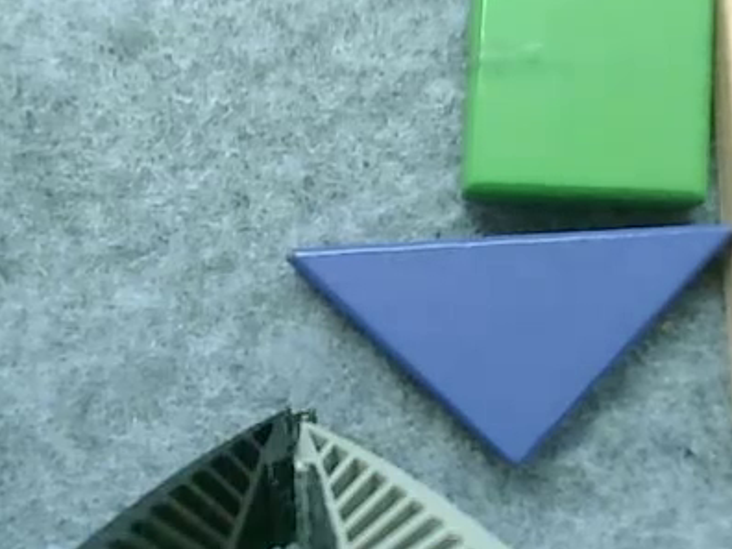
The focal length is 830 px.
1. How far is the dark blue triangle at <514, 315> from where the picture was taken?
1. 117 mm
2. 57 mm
1
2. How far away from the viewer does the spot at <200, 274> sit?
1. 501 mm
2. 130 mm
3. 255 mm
2
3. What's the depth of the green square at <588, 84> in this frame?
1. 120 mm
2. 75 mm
1
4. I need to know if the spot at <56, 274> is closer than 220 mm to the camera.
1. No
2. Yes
2
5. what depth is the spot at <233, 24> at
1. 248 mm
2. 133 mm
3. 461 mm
2
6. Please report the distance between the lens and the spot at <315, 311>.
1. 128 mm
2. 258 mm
1
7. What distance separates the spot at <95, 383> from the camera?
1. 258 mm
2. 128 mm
2
